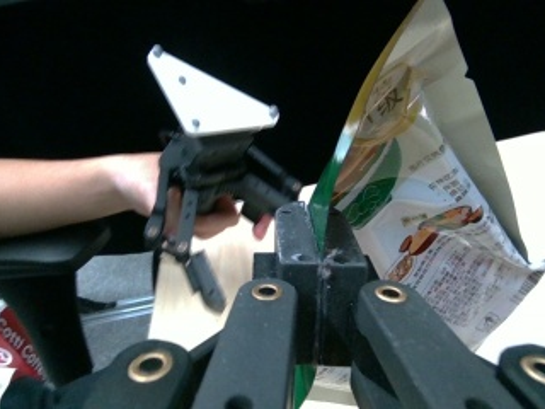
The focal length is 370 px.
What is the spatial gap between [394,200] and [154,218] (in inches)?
6.22

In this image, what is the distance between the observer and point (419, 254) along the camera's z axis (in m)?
0.170

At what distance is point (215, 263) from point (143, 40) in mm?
721

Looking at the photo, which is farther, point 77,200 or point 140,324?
point 140,324

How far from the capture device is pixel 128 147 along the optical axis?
3.423 ft

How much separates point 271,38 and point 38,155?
73.6 centimetres

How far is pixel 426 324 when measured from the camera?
0.062m

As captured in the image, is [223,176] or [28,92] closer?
[223,176]

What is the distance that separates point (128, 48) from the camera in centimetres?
91.6

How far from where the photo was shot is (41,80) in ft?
3.111

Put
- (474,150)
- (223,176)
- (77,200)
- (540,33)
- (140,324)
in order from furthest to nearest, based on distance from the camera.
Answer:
1. (140,324)
2. (540,33)
3. (77,200)
4. (223,176)
5. (474,150)

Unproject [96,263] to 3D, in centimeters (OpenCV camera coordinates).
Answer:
(-74.8, 25.0, 155.7)

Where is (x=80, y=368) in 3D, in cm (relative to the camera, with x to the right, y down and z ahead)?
(-25.9, 22.3, 49.4)

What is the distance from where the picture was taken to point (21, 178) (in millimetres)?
371

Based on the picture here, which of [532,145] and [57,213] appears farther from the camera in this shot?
[532,145]

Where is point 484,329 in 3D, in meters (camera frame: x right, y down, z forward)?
(0.107, 0.063, 0.186)

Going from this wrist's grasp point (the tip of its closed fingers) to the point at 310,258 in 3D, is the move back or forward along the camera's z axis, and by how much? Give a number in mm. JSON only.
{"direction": "back", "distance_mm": 31}

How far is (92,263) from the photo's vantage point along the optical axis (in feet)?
5.129

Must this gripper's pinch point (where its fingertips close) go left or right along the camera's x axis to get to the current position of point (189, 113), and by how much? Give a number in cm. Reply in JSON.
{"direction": "left", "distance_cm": 5.9}

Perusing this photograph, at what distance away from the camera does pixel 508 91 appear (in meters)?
1.086

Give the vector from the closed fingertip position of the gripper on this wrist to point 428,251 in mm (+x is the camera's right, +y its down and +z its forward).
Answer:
(64, 13, 58)

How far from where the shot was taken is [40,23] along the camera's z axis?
88.1 centimetres

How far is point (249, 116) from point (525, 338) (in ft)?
0.872

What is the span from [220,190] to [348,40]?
0.799 metres

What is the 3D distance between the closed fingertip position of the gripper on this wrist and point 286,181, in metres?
0.186

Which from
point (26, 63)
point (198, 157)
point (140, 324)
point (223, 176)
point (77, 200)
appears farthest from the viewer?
point (140, 324)

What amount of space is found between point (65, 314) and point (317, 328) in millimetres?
471
